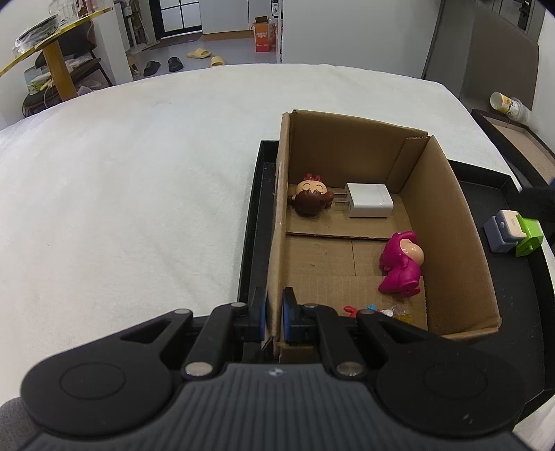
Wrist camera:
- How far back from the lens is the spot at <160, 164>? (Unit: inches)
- Estimated at 13.0 inches.
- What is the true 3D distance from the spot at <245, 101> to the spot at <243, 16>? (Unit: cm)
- roughly 232.6 centimetres
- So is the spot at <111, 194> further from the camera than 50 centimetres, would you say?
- no
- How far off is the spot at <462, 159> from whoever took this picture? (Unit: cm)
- 34.9 centimetres or so.
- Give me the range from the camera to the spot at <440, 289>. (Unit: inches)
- Approximately 7.4 inches.
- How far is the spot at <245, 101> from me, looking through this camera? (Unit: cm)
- The depth is 42.7 centimetres.
